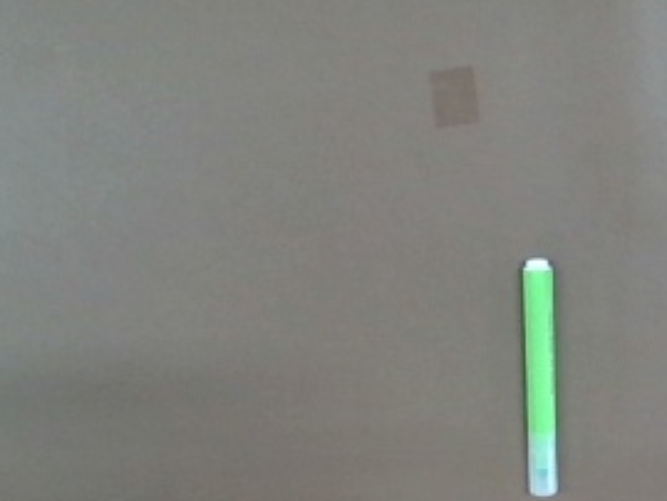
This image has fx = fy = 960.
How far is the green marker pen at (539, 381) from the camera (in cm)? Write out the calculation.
Actual size ≈ 13.3 cm
Endpoints: (537, 259), (542, 494)
Apparent size = √((542 − 537)² + (494 − 259)²) = 235 px
Distance = focal length × actual size / apparent size = 960 × 13.3 / 235 = 54.3 cm
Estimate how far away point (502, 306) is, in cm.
53.4
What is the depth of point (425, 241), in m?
0.529
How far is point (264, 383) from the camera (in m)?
0.543
